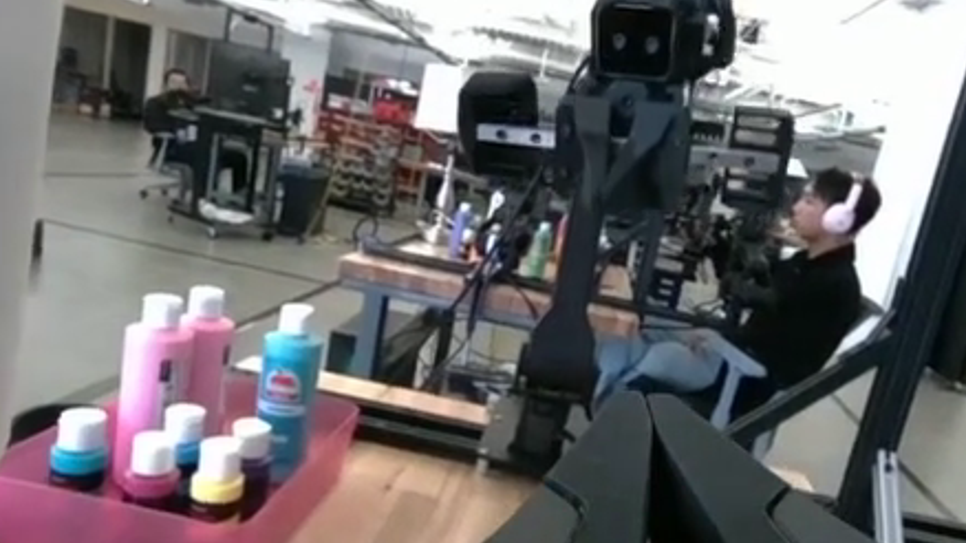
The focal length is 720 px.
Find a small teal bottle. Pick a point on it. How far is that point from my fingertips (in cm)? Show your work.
Where the fingertips would meet: pixel (646, 439), depth: about 11.0 cm
Small teal bottle: pixel (294, 345), depth: about 63.3 cm
Ahead = object depth - fingertip depth = 63.3 - 11.0 = 52.3 cm
Right of the fingertips: about -26.4 cm
Down from the fingertips: about 0.8 cm
Straight-line distance = sqrt(ahead^2 + right^2 + down^2) = sqrt(52.3^2 + (-26.4)^2 + 0.8^2) = 58.6 cm
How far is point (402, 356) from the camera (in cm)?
230.6
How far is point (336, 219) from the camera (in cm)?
526.6
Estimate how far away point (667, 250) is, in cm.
227.7
